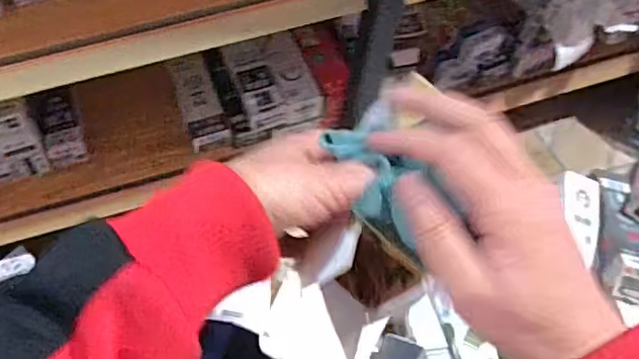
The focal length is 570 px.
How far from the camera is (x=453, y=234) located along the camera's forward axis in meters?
0.290

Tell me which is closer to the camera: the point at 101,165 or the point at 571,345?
the point at 571,345

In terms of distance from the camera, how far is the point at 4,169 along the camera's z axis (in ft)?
2.182

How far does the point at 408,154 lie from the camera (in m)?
0.300

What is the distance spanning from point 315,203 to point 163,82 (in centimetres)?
50.9

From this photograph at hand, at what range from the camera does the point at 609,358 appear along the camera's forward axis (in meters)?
0.285

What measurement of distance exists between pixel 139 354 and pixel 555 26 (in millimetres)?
650

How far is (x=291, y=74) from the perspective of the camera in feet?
2.369

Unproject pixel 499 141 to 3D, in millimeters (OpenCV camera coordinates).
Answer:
(85, -20, 302)

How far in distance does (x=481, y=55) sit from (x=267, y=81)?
283 mm

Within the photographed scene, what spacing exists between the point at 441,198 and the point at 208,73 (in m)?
0.522

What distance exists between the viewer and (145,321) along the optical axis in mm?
247

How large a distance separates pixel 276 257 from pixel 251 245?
2.1cm

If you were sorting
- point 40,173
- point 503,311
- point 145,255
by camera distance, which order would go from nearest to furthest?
1. point 145,255
2. point 503,311
3. point 40,173

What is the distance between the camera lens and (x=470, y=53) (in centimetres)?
78.8

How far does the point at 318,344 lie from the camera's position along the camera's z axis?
0.328 meters

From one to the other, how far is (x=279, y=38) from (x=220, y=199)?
0.486 metres

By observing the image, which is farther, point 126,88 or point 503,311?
point 126,88

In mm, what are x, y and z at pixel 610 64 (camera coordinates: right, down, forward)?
(394, -165, 886)

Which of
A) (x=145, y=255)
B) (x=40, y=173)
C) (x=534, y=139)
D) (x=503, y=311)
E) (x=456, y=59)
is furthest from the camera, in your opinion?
(x=534, y=139)

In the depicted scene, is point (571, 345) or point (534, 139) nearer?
point (571, 345)

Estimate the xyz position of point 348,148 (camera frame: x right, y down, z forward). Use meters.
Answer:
(0.013, -0.017, 0.314)

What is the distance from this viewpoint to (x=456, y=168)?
29.3 centimetres
